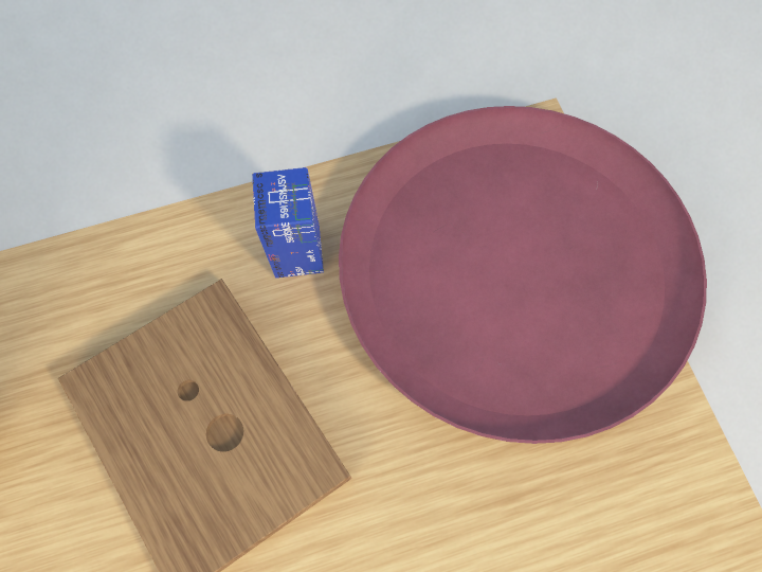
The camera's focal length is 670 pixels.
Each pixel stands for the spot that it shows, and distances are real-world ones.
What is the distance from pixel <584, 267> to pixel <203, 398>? 0.23m
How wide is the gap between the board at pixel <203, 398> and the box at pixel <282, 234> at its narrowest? 0.03m
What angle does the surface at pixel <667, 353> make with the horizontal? 36 degrees
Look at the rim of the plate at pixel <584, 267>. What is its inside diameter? 0.21m
